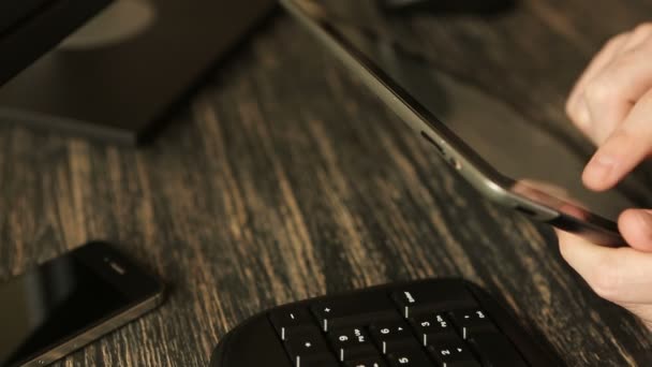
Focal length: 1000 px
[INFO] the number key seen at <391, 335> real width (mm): 17
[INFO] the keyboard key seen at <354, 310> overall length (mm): 33
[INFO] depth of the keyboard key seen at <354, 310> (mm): 416
